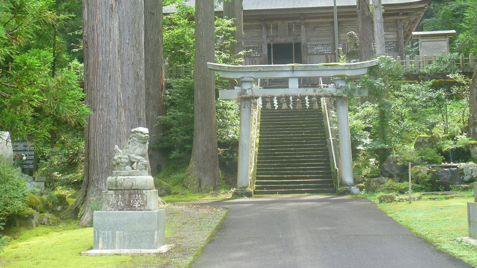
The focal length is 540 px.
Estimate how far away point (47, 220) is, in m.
8.79
